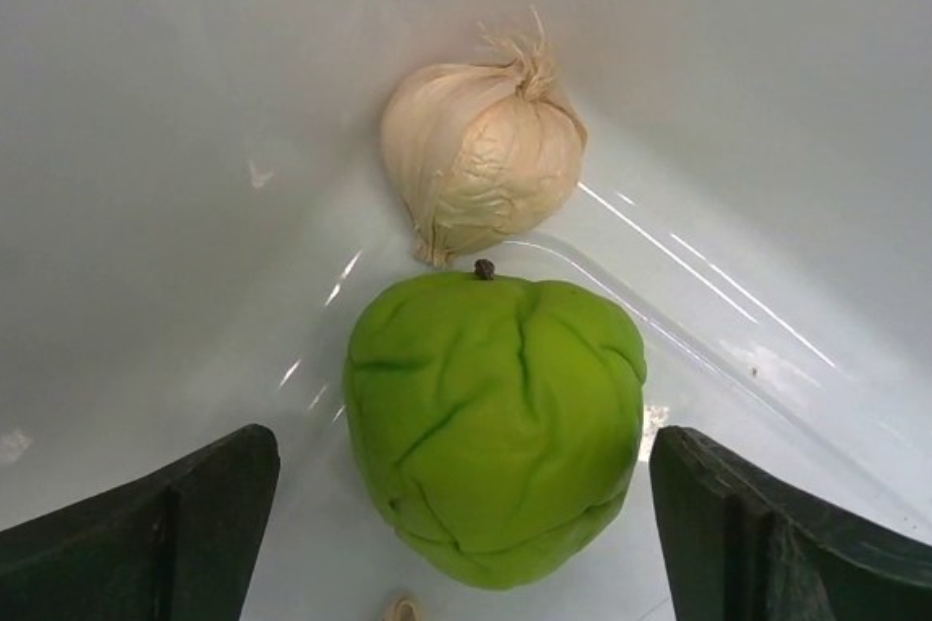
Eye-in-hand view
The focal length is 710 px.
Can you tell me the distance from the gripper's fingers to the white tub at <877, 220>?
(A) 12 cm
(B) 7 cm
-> A
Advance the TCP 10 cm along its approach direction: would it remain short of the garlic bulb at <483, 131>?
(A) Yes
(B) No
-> B
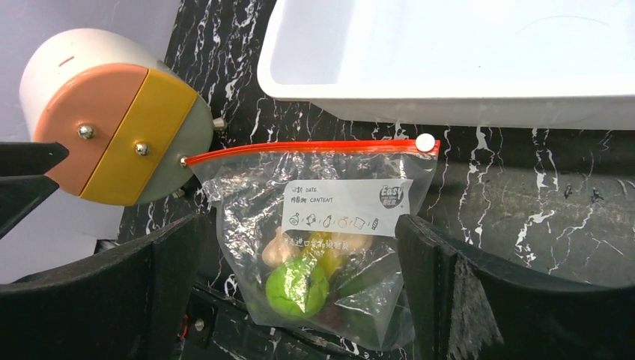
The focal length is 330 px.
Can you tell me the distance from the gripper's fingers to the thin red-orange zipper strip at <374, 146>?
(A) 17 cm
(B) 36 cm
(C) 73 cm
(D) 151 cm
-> A
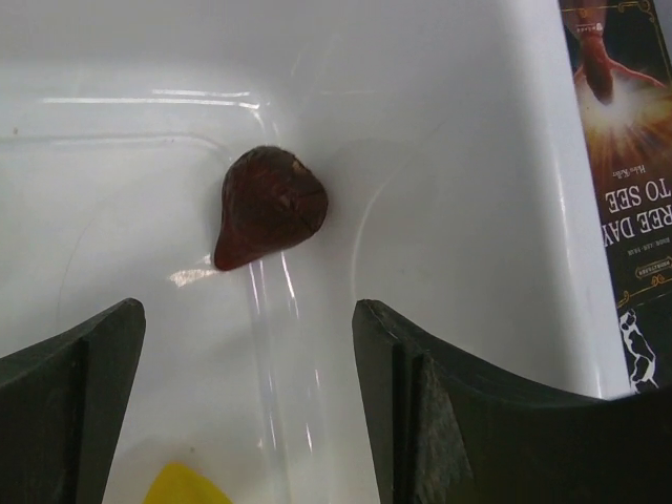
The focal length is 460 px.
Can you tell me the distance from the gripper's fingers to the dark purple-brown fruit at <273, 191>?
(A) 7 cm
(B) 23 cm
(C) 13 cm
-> A
